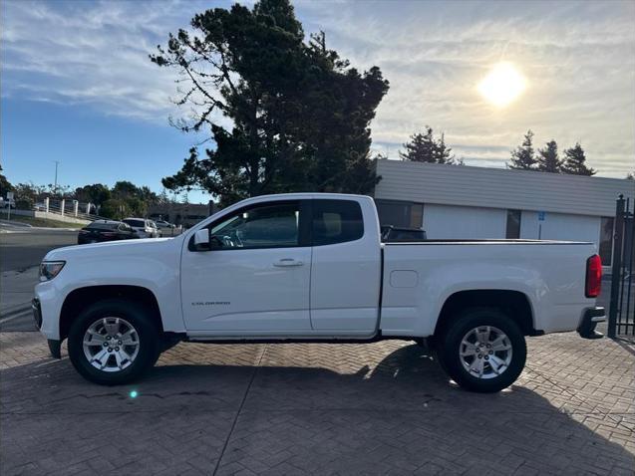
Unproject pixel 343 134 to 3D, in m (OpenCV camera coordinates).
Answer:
(1.15, -4.58, 22.00)

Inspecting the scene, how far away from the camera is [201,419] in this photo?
429 centimetres

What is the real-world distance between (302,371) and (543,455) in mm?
2723

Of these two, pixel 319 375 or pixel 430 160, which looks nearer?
pixel 319 375

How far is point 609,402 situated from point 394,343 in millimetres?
2884

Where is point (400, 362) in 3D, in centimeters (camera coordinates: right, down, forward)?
(103, 156, 619)

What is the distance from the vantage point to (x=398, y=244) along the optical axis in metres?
5.09

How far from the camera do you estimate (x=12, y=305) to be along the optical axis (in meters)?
9.39

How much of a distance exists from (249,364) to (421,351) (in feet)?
7.75

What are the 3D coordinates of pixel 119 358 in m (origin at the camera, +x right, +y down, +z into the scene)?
(-2.03, 1.24, 5.09)

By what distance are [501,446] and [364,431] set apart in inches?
42.6

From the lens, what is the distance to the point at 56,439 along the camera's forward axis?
3883mm

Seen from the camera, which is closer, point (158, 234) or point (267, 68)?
point (267, 68)

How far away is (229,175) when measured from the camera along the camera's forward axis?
22.0m

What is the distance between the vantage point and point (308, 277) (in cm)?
504

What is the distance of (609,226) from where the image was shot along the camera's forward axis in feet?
82.5

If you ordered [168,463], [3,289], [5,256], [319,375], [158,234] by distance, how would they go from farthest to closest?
[158,234] → [5,256] → [3,289] → [319,375] → [168,463]

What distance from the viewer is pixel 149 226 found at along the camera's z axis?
30.8m

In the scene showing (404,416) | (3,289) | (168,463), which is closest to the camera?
(168,463)

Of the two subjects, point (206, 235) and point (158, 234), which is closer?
point (206, 235)

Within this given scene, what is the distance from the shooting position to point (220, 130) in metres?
20.6

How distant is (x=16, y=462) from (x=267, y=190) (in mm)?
18403

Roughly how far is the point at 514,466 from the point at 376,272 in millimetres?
2112
